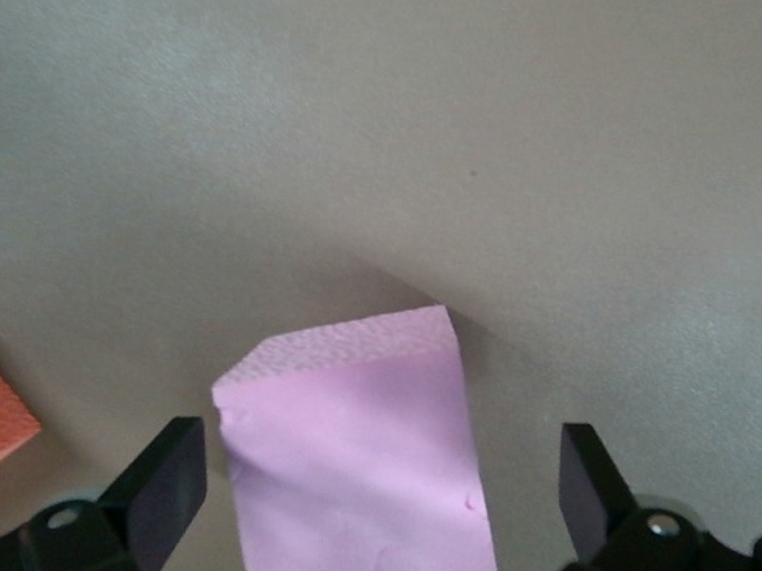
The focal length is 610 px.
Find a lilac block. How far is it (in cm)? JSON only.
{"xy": [348, 436], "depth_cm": 14.4}
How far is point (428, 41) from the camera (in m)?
0.201
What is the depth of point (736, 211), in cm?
20.4
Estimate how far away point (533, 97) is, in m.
0.202
